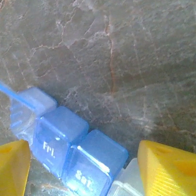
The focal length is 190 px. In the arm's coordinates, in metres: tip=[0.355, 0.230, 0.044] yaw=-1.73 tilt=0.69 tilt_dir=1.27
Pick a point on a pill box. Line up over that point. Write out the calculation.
Pill box: pixel (66, 142)
Spot straight below the gripper: (86, 146)
Offset right in the picture: about -0.009 m
Offset up in the picture: about 0.001 m
Picture right, in the arm's axes = (cos(yaw), sin(yaw)) = (cos(-1.73), sin(-1.73)) = (-0.159, -0.987)
Picture up, in the arm's axes = (-sin(yaw), cos(yaw)) = (0.987, -0.159)
Move = offset right * picture right + offset up * picture up = -0.009 * (-0.159, -0.987) + 0.001 * (0.987, -0.159) = (0.002, 0.009) m
Goal = tip + move = (0.355, 0.230) + (0.002, 0.009) = (0.357, 0.239) m
Length of the move = sqrt(0.002^2 + 0.009^2) = 0.009 m
Lined up to begin with (within 0.02 m)? 0.009 < 0.02, so yes
